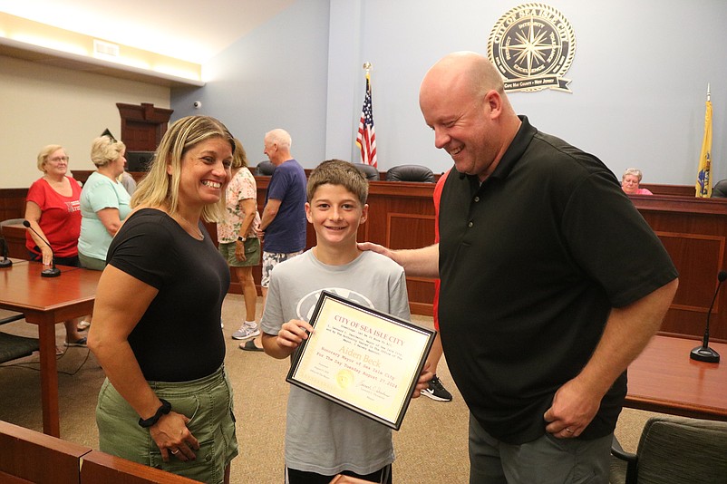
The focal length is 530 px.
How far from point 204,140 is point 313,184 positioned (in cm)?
33

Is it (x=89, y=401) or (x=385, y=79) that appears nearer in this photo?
(x=89, y=401)

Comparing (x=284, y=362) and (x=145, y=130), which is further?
(x=145, y=130)

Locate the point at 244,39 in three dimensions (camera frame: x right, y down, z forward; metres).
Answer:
(-2.07, -3.51, 9.17)

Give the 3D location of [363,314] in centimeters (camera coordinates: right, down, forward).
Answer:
(0, 18, 132)

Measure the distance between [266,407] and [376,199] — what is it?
2509mm

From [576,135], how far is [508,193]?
683 cm

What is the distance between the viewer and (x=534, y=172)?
117cm

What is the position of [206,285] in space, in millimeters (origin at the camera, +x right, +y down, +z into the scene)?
(-404, 113, 1360)

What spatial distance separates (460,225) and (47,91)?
27.4 ft

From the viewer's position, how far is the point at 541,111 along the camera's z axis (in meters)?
7.46

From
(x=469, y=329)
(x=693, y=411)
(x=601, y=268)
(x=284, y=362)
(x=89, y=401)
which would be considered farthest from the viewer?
(x=284, y=362)

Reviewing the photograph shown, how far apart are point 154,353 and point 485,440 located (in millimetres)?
873

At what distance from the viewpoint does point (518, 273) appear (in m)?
1.18

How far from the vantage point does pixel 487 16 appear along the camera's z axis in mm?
7492

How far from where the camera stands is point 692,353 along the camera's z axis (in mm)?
2092

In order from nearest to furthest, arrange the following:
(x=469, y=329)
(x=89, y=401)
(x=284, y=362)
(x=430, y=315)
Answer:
(x=469, y=329), (x=89, y=401), (x=284, y=362), (x=430, y=315)

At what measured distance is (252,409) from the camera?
317 cm

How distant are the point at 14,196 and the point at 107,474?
7.81 metres

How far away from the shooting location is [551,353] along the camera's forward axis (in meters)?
1.18

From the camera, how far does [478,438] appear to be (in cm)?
139

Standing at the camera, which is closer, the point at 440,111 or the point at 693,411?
the point at 440,111

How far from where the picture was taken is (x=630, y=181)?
5809 mm
